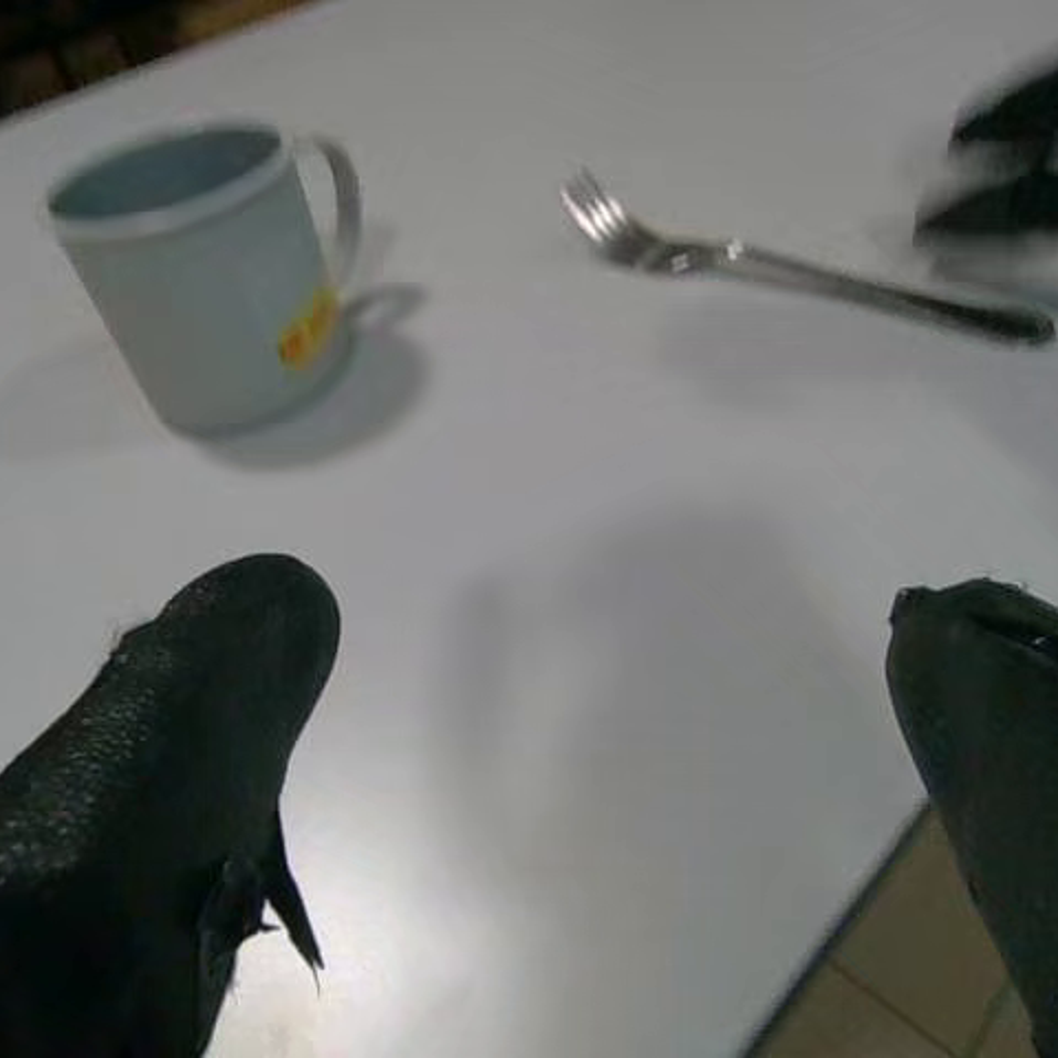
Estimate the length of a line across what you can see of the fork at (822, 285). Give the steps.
Physical size ≈ 17.5 cm
Edges: (565, 205), (1001, 341)
Apparent size = √((1001 - 565)² + (341 - 205)²) = 457 px
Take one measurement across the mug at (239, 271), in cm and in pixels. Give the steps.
Physical size ≈ 10.0 cm
Edges: (170, 133), (303, 399)
Apparent size = √((303 - 170)² + (399 - 133)²) = 297 px
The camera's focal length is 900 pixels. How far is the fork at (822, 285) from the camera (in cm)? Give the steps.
Distance = focal length × physical size / apparent size = 900 × 17.5 / 457 = 34.5 cm
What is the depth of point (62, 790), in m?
0.061
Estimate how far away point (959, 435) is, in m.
0.261
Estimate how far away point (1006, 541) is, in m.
0.233
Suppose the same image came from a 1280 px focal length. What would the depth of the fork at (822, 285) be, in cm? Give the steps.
Distance = focal length × physical size / apparent size = 1280 × 17.5 / 457 = 49.0 cm
